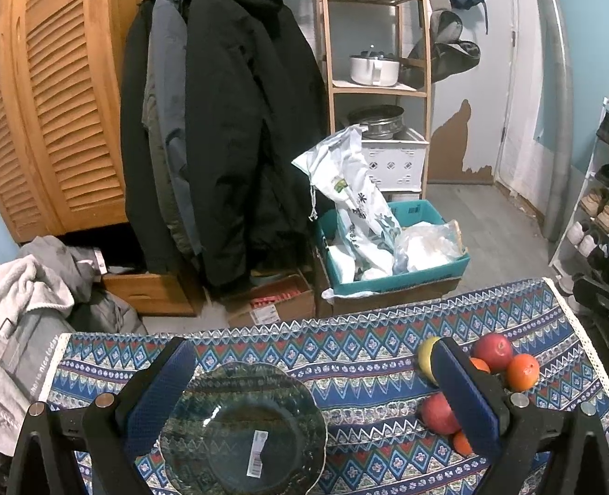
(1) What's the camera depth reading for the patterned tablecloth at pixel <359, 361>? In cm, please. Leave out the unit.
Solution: 42.8
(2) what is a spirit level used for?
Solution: checking if a surface is level
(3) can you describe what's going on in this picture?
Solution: two dark grippers reach over a table with a patterned cloth, a clear dark plate and some fruit, with hanging jackets, a shelf rack and a teal bin full of bags in the cluttered room behind.
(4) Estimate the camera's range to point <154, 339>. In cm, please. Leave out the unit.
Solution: 46.8
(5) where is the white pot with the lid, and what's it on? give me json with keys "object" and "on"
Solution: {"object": "white pot with a lid", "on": "shelf of the rack"}
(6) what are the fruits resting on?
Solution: a blue patterned tablecloth
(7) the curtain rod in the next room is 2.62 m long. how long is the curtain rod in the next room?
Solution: the curtain rod is 2.62 m long.
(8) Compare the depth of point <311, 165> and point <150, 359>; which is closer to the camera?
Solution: point <150, 359>
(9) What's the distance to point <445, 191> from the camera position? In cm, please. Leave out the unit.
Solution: 162.2
